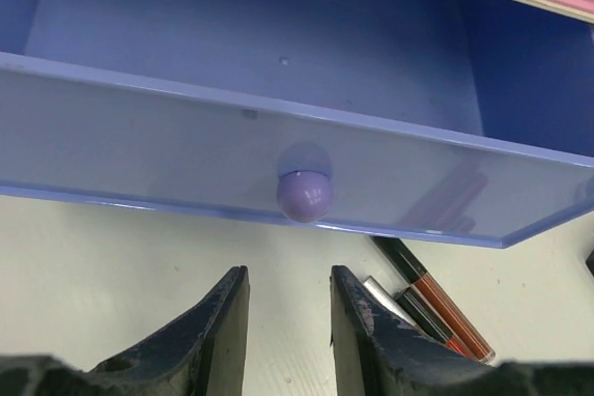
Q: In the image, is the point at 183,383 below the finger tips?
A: Yes.
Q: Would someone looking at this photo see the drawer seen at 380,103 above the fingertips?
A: Yes.
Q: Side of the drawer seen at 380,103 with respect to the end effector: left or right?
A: Right.
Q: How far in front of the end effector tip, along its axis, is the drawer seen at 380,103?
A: 93 millimetres.
